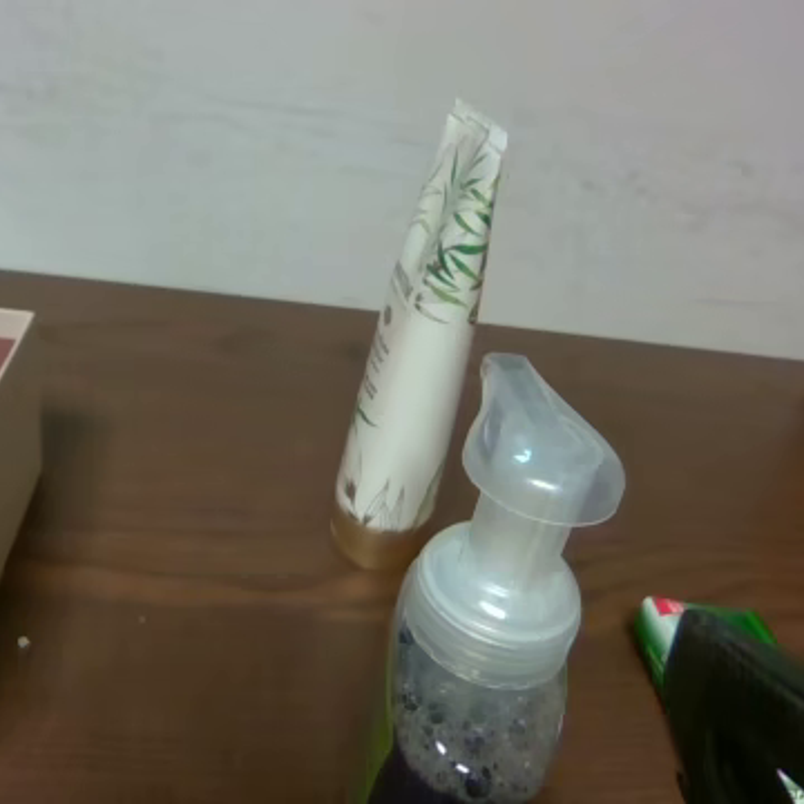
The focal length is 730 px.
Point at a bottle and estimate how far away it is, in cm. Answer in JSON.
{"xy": [487, 604], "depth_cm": 16.6}
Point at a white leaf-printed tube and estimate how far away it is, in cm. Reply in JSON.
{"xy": [398, 434], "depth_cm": 31.4}
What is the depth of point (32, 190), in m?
0.562
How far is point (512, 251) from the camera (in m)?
0.607
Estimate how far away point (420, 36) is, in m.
0.517
